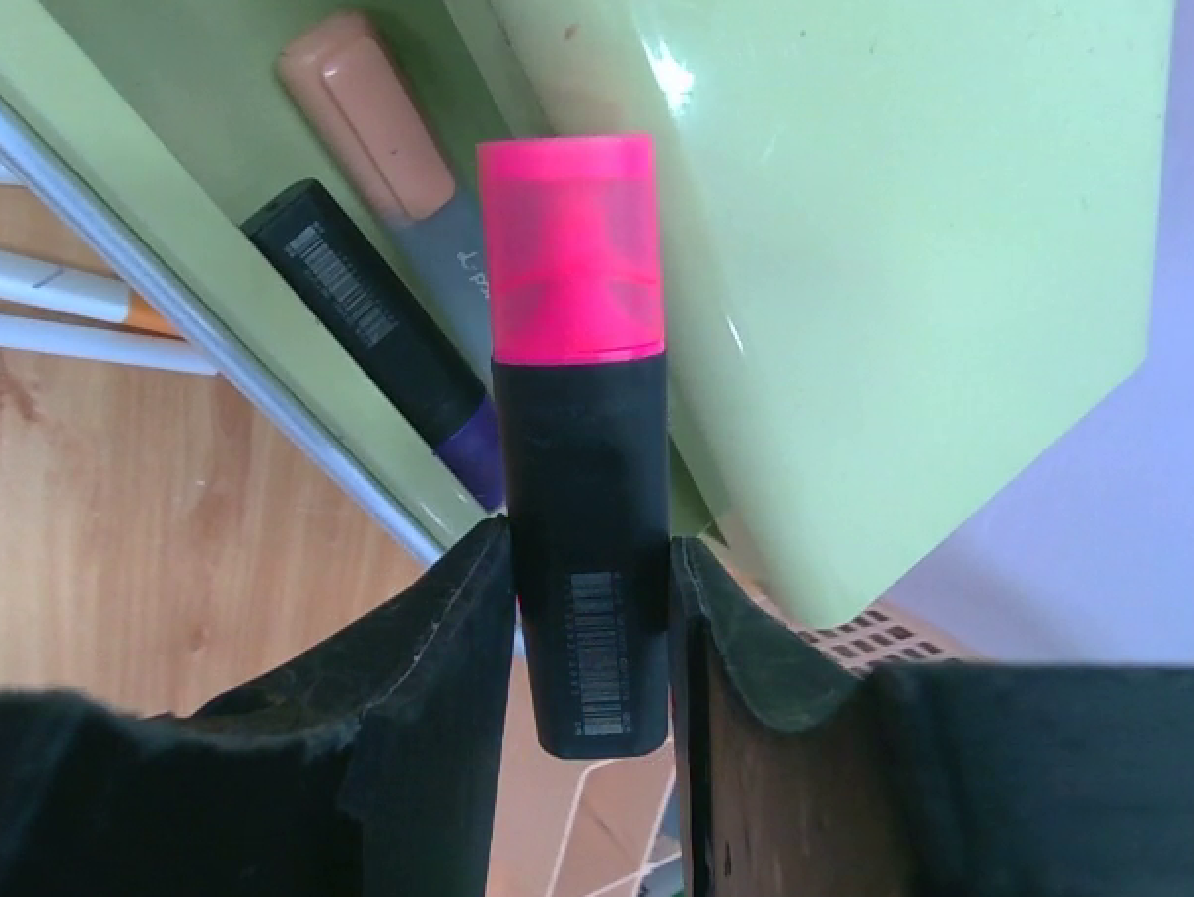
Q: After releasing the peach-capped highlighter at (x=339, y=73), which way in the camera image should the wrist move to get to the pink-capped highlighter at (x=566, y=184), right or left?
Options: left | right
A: right
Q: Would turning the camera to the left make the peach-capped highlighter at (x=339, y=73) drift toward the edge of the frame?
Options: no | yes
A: no
